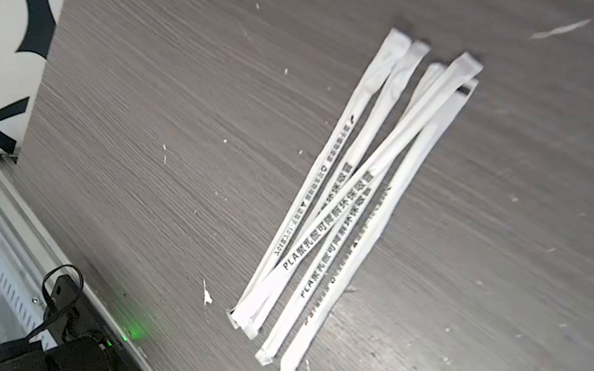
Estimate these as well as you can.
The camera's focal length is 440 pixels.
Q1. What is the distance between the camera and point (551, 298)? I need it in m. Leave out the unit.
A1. 0.270

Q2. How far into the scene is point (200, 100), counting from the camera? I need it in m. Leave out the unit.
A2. 0.369

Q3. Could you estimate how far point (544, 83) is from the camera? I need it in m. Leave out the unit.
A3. 0.266

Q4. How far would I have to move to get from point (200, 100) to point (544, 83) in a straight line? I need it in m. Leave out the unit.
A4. 0.237

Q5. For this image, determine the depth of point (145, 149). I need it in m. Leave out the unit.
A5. 0.402

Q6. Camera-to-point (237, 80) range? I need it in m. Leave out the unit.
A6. 0.351

